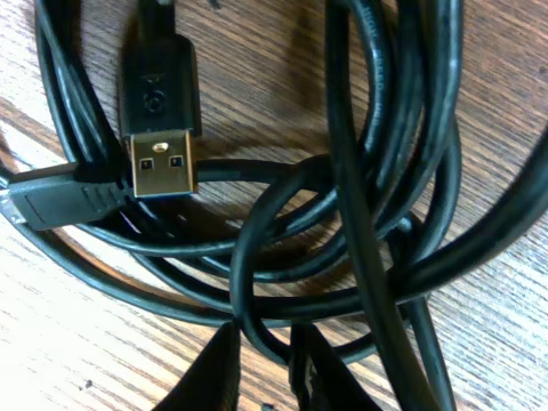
delta depth the spot at (0, 212) vs the spot at (533, 78)? Measure in centimetres. No need to be exact.
Answer: About 4 cm.
For this image, determine the depth of the spot at (158, 230). Measure in centimetres. No need to be exact.
Answer: About 11 cm.
quick q: the spot at (207, 59) under 20 cm from the cam? Reply YES or NO.
Answer: YES.
Find the distance between the spot at (240, 137) and the camera. Measure in centimetres. No need to be exact.
Answer: About 11 cm.
How far off is the spot at (488, 267) from whoever took this picture? Measure in centimetres. No need to be exact.
Answer: About 10 cm.
Give me the depth of the spot at (335, 19). Measure in centimetres. No need to be exact.
Answer: About 9 cm.
